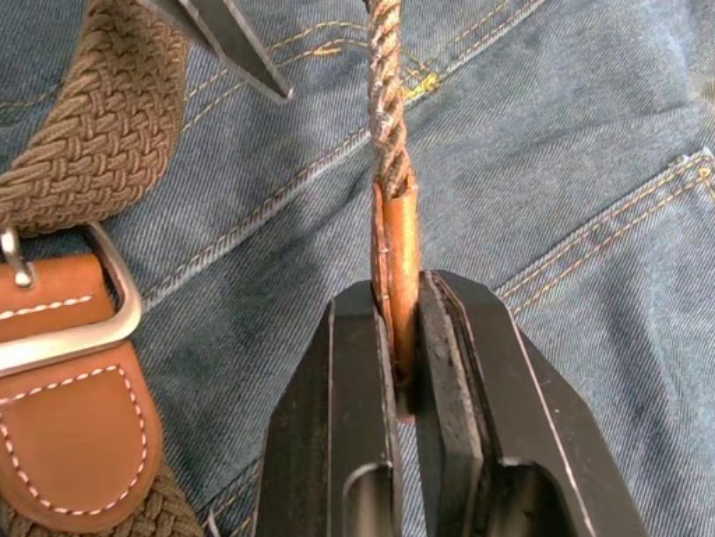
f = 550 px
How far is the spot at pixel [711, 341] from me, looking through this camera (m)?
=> about 0.186 metres
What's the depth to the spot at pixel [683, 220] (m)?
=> about 0.191 metres
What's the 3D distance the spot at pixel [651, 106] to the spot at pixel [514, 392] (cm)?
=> about 17.8 centimetres
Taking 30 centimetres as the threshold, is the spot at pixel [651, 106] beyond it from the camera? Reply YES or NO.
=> NO
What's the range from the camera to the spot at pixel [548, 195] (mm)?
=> about 185 millimetres
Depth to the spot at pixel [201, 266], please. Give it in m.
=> about 0.145 metres
